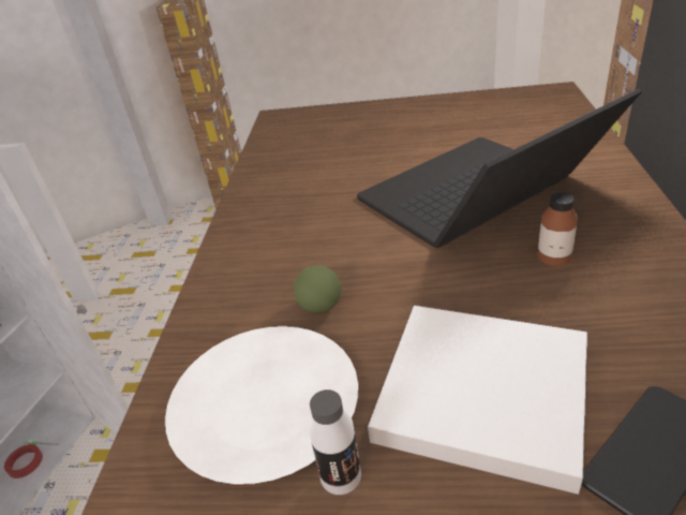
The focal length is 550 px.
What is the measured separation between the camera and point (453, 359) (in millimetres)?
643

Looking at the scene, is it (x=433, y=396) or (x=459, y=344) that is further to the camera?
(x=459, y=344)

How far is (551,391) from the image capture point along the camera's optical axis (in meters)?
0.59

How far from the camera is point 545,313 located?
2.382 ft

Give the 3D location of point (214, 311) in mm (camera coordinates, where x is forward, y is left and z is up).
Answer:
(807, 187, -79)

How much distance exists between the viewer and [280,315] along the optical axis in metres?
0.78

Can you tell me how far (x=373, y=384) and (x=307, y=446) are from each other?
0.381 ft

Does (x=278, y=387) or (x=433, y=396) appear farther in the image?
(x=278, y=387)

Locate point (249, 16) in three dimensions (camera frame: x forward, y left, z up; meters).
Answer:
(2.638, 0.448, 1.149)

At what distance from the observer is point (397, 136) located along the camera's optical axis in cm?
120.8

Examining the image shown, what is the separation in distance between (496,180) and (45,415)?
177.5 cm

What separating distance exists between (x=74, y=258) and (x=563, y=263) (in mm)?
2008

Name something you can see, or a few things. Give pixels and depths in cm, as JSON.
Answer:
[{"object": "plate", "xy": [255, 403], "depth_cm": 65.7}, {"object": "bottle", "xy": [557, 231], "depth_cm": 76.6}, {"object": "box", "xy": [488, 396], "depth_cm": 59.7}]

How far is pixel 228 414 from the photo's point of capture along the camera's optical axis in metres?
0.65

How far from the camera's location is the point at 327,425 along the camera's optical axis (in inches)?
19.75

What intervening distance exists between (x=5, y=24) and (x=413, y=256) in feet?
7.21

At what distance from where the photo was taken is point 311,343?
0.71m

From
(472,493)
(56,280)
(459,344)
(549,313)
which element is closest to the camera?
(472,493)
